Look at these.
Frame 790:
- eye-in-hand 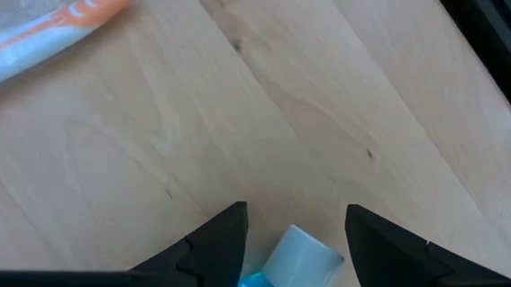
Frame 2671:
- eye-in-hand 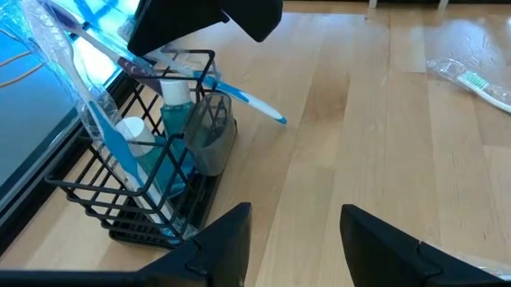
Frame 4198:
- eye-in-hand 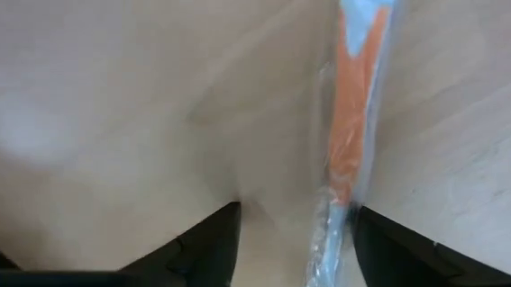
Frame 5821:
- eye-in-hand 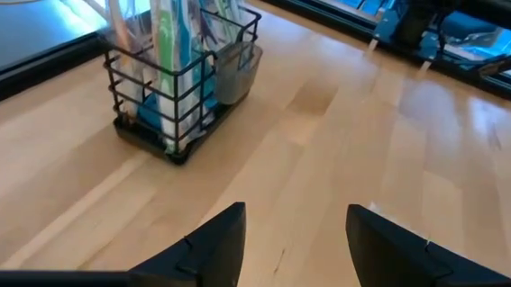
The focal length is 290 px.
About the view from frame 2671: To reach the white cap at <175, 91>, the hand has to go left.
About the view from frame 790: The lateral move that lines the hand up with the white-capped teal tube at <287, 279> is 0.003 metres to the left.
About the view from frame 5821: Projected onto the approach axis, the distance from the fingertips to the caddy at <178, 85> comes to 0.135 metres.
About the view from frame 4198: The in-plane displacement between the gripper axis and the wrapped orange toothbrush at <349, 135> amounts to 0.015 metres to the right and 0.034 metres up.
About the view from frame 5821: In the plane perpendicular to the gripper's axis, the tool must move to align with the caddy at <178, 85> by 0.080 metres to the left and 0.036 metres up.
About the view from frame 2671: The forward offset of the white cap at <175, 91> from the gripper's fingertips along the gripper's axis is 0.154 metres.
